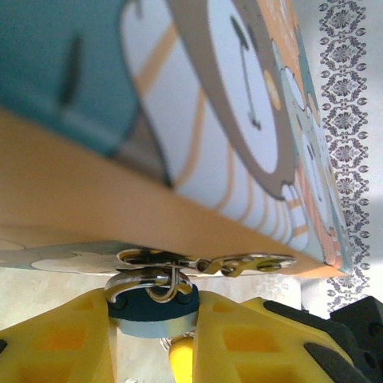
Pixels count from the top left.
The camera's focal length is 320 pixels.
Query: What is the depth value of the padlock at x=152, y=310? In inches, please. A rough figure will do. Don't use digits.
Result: Three inches
